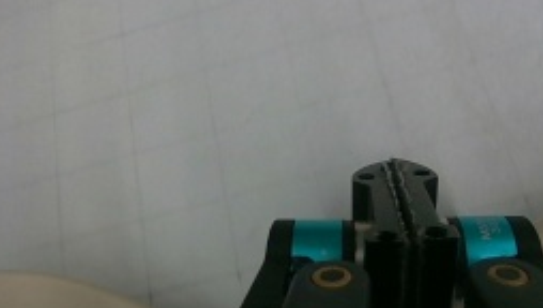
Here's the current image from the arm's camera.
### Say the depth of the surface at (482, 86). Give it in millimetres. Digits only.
113

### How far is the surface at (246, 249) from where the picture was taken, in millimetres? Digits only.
115

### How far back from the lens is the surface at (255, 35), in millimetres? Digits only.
136

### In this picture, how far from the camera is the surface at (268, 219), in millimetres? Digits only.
116

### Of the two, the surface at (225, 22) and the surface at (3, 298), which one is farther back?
surface at (225, 22)

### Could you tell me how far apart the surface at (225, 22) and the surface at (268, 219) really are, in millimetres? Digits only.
61

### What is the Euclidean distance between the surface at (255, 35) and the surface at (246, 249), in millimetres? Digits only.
61

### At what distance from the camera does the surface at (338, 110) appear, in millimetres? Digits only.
121

